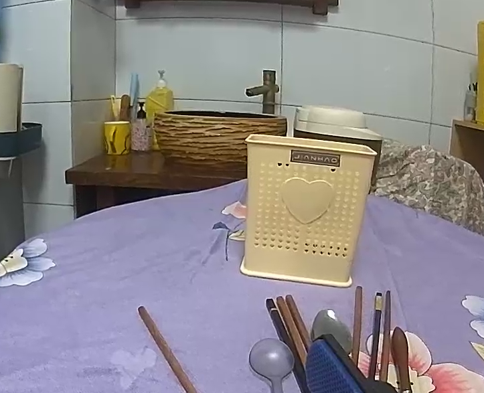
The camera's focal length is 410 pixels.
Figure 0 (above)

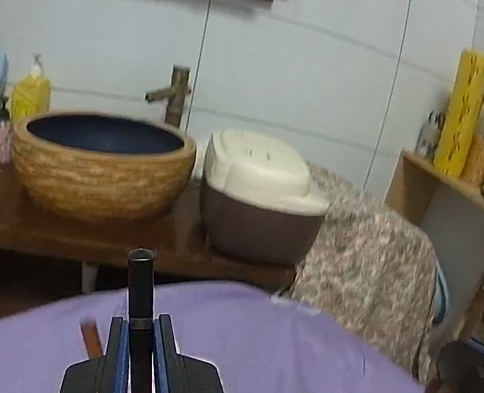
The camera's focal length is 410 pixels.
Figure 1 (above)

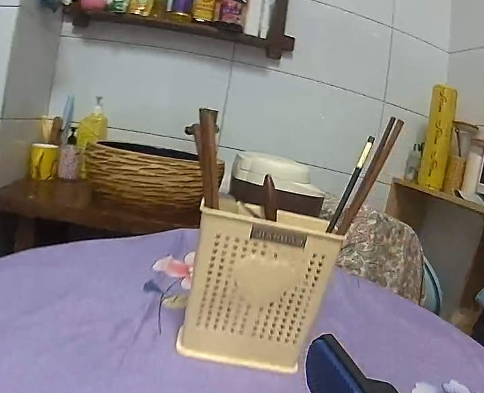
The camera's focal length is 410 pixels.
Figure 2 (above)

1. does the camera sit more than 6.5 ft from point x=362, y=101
no
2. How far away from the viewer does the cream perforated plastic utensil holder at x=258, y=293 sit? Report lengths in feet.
around 1.3 ft
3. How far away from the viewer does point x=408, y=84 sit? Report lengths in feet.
around 4.8 ft
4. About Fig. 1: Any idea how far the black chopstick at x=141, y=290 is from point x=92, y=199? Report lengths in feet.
around 2.0 ft
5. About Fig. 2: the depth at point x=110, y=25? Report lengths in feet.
around 4.1 ft
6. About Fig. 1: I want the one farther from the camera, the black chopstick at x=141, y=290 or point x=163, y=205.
point x=163, y=205
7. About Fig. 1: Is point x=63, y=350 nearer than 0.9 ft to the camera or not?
no
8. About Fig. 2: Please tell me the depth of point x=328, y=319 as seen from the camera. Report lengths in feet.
around 1.8 ft
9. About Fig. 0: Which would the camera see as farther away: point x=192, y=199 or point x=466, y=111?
point x=466, y=111
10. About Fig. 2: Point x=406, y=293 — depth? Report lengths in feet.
around 3.5 ft
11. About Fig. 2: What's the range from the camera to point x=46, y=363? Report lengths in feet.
around 1.0 ft
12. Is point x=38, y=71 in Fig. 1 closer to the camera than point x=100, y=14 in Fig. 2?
yes
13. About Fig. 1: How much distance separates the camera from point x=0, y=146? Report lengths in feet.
around 2.8 ft
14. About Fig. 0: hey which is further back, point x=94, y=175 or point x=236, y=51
point x=236, y=51
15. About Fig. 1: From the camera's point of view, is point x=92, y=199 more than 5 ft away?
no
